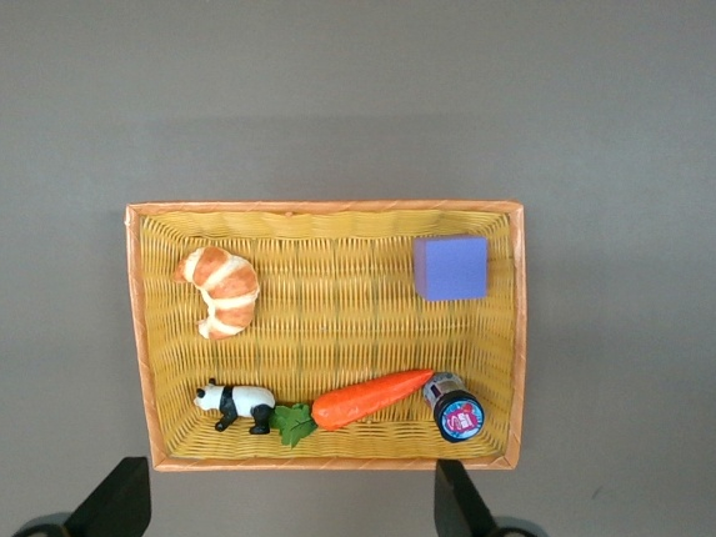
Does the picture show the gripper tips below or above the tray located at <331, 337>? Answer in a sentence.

In the picture, the gripper tips are below the tray located at <331, 337>.

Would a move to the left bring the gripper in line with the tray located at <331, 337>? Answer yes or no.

no

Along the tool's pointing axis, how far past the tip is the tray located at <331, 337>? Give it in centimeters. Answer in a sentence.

The tray located at <331, 337> lies ahead of the gripper tips, along the gripper axis, by 39.4 cm.

